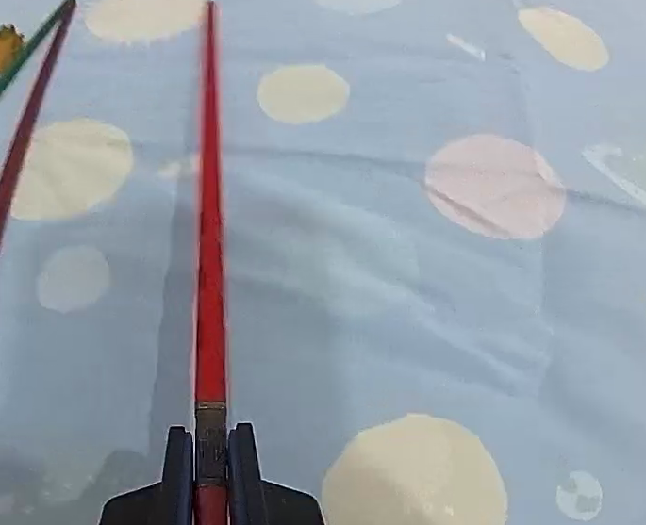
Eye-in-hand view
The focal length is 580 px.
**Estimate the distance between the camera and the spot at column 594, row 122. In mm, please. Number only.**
217

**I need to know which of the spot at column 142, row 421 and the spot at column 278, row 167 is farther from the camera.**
spot at column 278, row 167

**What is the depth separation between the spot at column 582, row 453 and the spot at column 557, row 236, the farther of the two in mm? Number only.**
39

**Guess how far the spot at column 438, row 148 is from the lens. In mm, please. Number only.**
201

